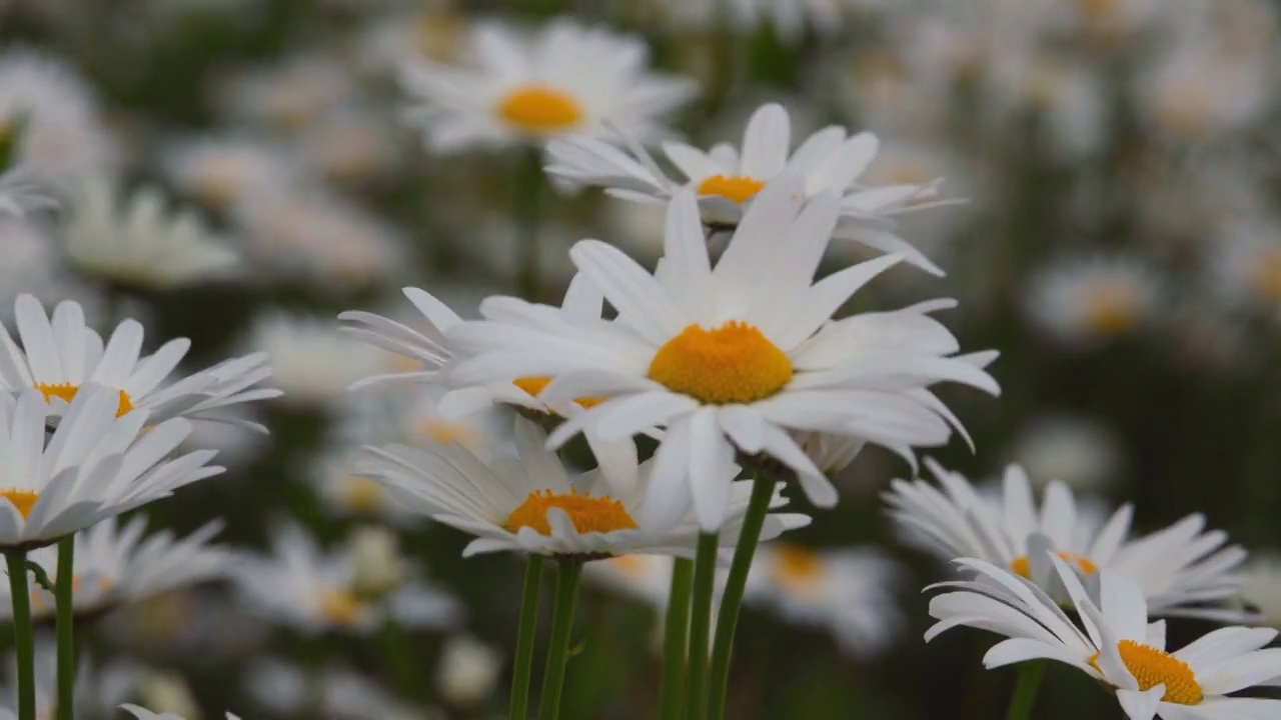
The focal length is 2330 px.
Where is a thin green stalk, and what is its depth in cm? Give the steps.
Pixel: (701, 625)
Edge pixels: (694, 719), (708, 533)
Span in pixels = sqrt((708 - 694)^2 + (719 - 533)^2) = 187 px
Real span: about 2.5 cm
Distance = focal length * real span / span in pixels = 2330 * 2.5 / 187 = 31.1 cm
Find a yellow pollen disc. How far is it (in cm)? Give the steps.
Pixel: (722, 364)
Edge pixels: (650, 361), (791, 367)
Span in pixels = sqrt((791 - 650)^2 + (367 - 361)^2) = 141 px
Real span: about 1.9 cm
Distance = focal length * real span / span in pixels = 2330 * 1.9 / 141 = 31.4 cm
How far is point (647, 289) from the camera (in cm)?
33.2
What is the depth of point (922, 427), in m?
0.29
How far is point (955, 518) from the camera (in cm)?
38.4
